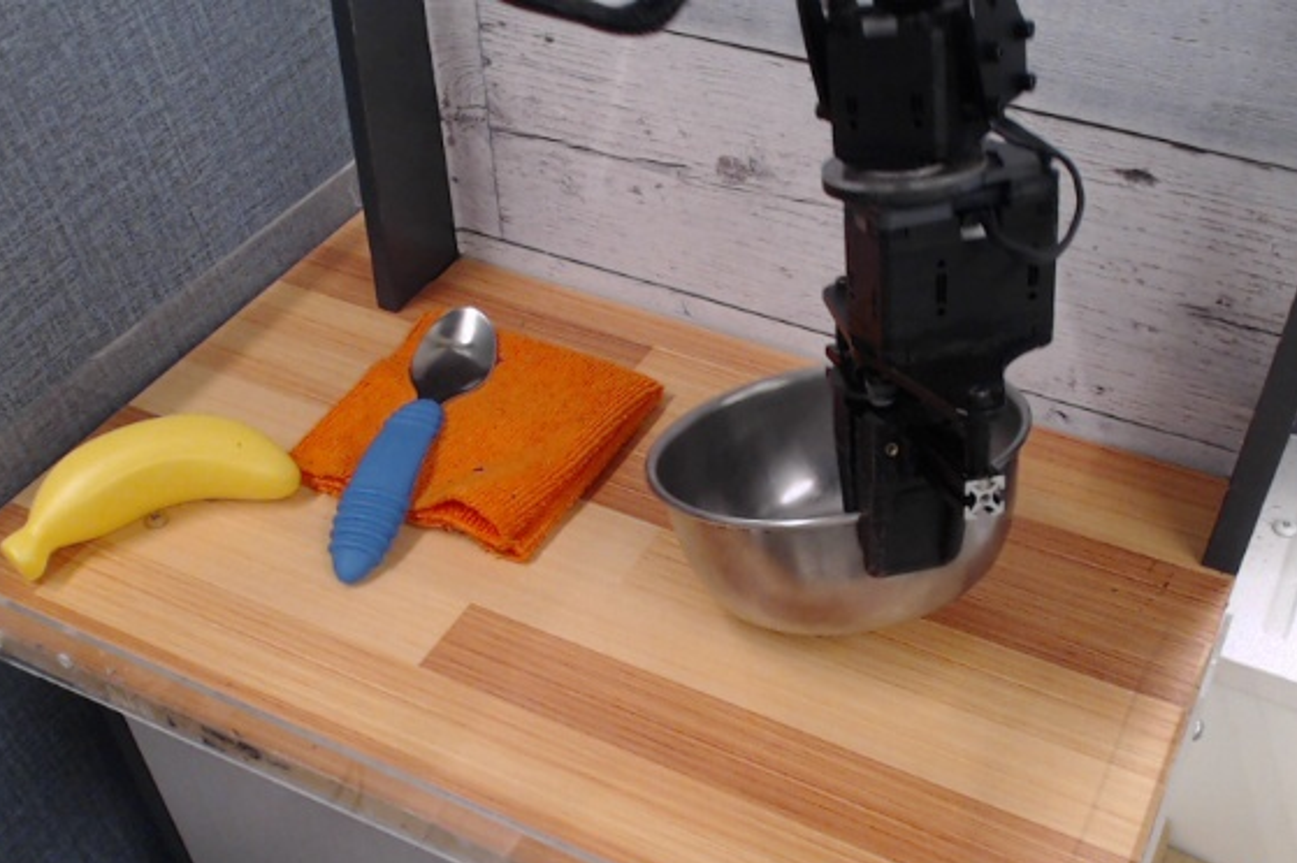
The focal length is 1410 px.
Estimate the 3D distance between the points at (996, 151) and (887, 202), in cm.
3.7
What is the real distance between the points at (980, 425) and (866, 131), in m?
0.075
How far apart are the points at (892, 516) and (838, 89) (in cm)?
10.7
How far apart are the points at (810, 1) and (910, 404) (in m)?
0.100
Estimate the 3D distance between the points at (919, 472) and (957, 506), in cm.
2.4
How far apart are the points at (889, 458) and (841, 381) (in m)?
0.036
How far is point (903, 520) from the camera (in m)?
0.368
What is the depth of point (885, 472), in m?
0.361
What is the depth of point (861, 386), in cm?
38.2
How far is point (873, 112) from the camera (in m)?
0.331
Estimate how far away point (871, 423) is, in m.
0.364
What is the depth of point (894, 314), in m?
0.347
